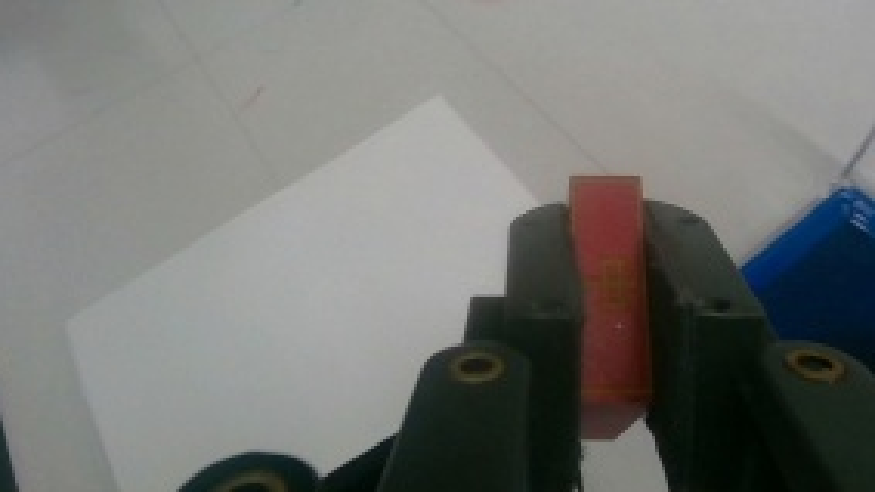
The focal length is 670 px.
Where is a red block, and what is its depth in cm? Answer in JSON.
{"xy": [610, 301], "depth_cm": 9.2}
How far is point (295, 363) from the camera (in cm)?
20.3
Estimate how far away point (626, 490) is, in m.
0.173
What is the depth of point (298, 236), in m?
0.229
